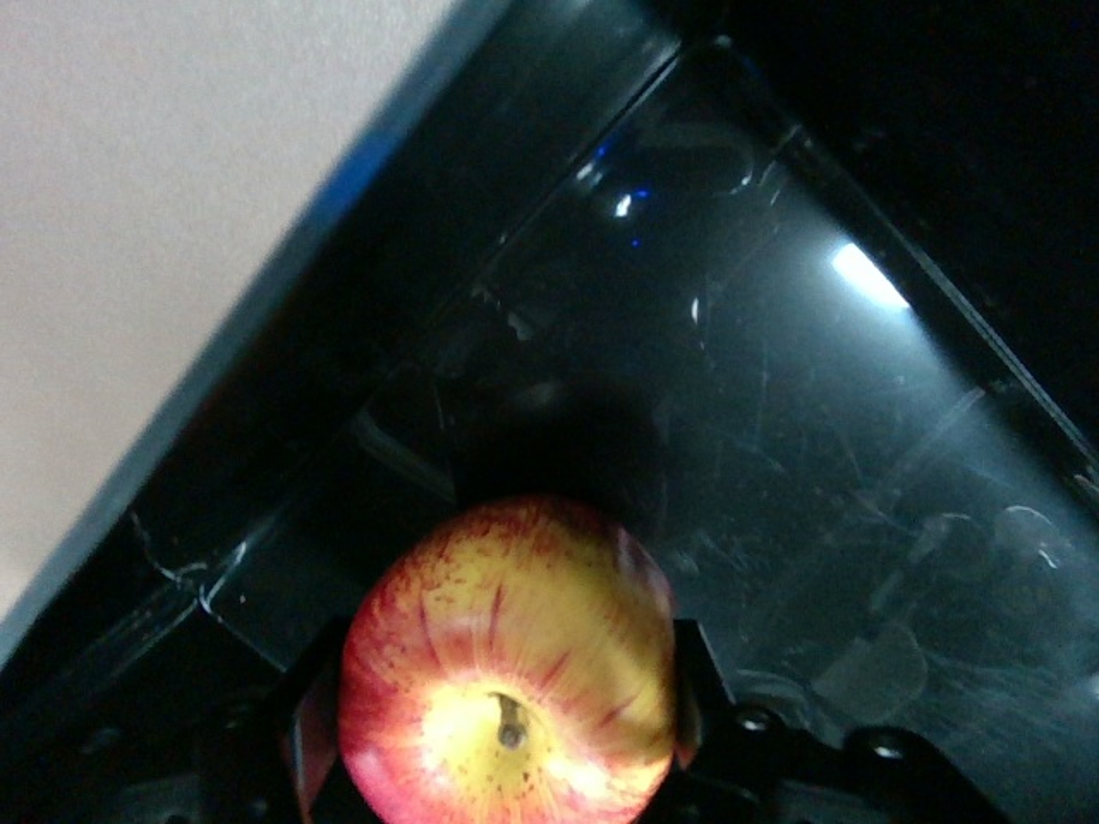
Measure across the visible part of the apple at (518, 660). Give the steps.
True size ~ 6.6 cm
Edge pixels: (342, 660), (673, 660)
Apparent size = 673 - 342 = 331 px
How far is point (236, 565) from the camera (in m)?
0.21
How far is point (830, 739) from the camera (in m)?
0.20
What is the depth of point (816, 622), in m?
0.19
